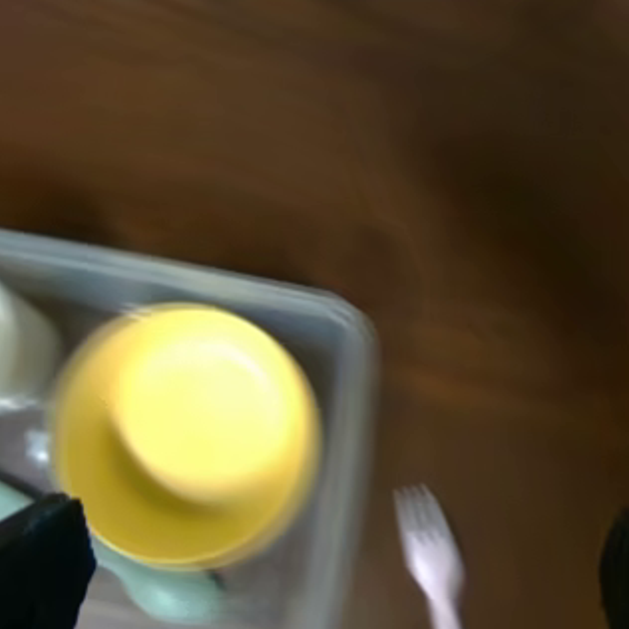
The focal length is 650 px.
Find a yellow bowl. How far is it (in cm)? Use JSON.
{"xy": [164, 409], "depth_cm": 33.4}
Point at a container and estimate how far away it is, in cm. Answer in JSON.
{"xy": [88, 283], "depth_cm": 30.3}
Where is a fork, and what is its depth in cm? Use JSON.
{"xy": [432, 558], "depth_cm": 35.2}
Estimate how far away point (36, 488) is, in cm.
34.9
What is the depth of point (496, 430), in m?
0.374
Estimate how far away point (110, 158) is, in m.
0.379
